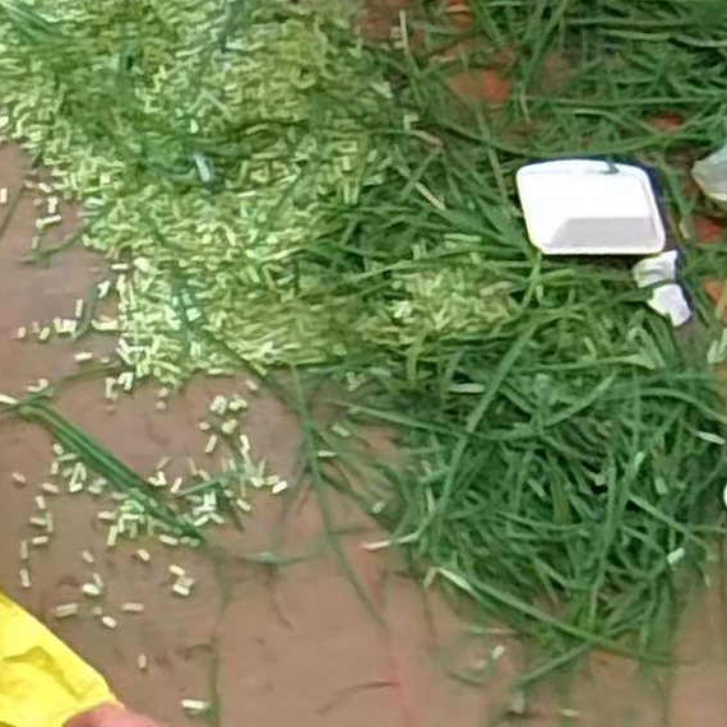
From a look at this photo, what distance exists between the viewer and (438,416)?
1196 mm

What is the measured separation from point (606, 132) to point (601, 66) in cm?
8.5

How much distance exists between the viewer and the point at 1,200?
122.8cm

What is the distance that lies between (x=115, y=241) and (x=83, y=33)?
0.266m

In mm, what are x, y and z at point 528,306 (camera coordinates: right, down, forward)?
(186, -67, 1191)

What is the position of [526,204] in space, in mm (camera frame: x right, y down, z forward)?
(190, -189, 1218)

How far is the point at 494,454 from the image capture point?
3.866ft

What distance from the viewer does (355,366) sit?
1210 mm

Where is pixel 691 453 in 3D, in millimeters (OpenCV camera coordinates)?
(358, 96, 1185)

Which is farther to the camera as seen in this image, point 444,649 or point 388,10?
point 388,10

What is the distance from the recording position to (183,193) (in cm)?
122.3

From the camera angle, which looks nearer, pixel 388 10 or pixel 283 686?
pixel 283 686

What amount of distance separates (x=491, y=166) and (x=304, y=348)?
1.074 ft

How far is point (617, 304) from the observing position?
1.218 meters

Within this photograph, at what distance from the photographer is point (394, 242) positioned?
121.0 centimetres

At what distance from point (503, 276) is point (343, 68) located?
33.2cm

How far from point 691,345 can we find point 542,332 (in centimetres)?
18.1

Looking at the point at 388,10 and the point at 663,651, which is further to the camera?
the point at 388,10

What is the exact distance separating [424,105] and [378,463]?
457 millimetres

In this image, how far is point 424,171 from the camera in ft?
4.105

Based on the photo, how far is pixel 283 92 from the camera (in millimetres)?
1229
